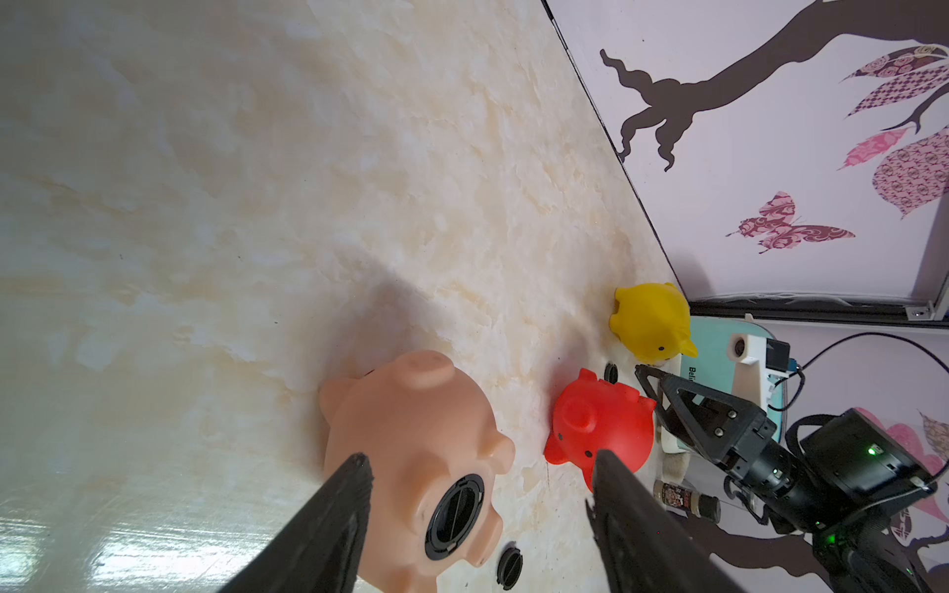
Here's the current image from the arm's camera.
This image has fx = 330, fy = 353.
After trading the spots of the glossy peach-pink plastic piggy bank at (413, 414) and the red piggy bank at (601, 412), which way would the glossy peach-pink plastic piggy bank at (413, 414) have moved in the picture, left or right? Answer in JSON. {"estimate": "right"}
Working leftmost-first in the camera view, which should be grasped before the other, the red piggy bank at (601, 412) or the glossy peach-pink plastic piggy bank at (413, 414)? Answer in JSON. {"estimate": "the glossy peach-pink plastic piggy bank"}
With two side-by-side cameras at this spot, which would have the bigger pixel offset between views: the glossy peach-pink plastic piggy bank at (413, 414) or the red piggy bank at (601, 412)? Answer in JSON. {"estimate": "the glossy peach-pink plastic piggy bank"}
